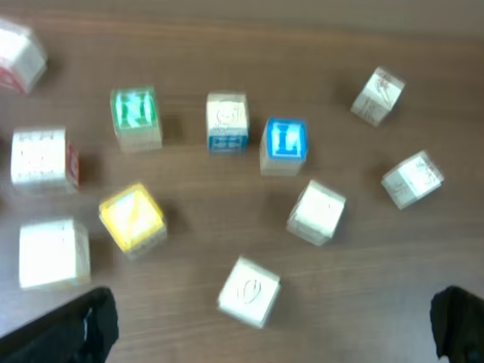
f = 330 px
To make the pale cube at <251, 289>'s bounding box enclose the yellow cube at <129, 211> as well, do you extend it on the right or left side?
Left.
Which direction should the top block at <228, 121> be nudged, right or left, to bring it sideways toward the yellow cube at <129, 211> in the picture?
Left.
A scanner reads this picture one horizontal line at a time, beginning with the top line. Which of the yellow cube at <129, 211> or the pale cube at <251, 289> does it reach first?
The yellow cube.
